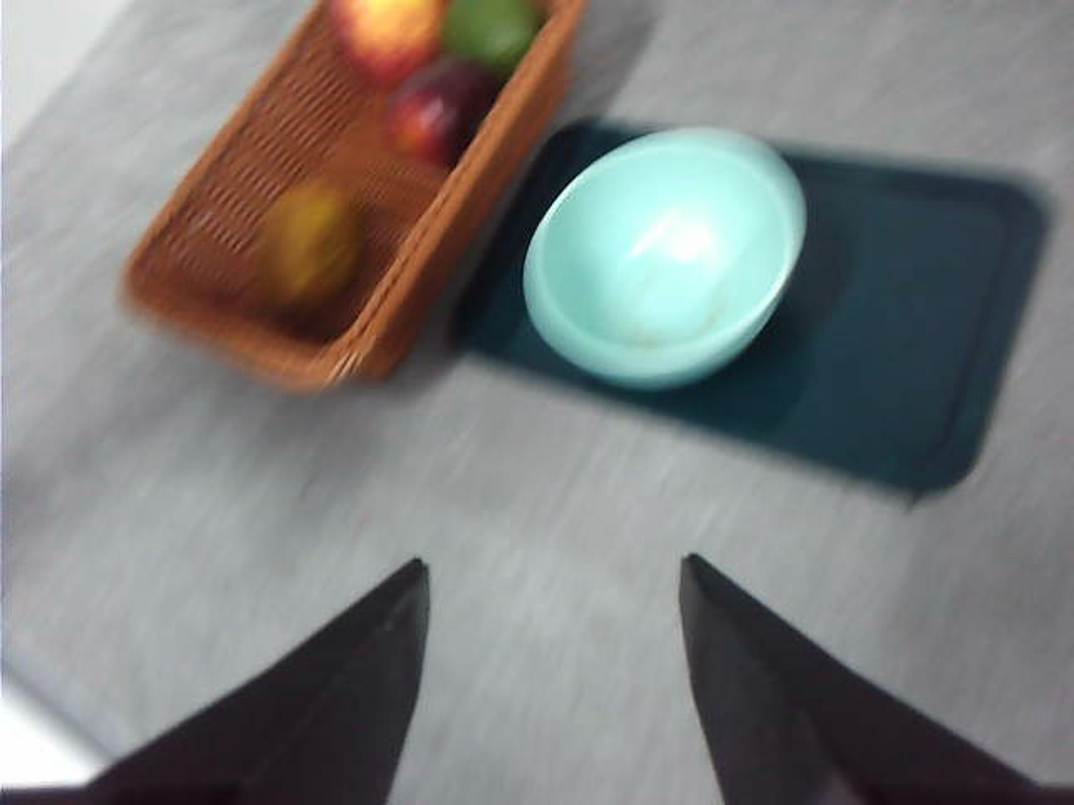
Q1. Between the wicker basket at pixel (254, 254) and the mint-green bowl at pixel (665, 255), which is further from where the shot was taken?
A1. It's the wicker basket.

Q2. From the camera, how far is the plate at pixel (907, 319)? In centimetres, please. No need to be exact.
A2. Maybe 35 centimetres.

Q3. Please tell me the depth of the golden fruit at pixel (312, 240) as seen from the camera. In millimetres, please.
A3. Maybe 434 millimetres.

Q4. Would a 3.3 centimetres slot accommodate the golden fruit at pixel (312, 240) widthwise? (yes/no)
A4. No

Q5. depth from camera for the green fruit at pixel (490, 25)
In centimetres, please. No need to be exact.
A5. Estimated at 43 centimetres.

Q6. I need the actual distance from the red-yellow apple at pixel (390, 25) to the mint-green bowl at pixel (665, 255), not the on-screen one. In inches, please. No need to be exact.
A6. Somewhere around 9 inches.

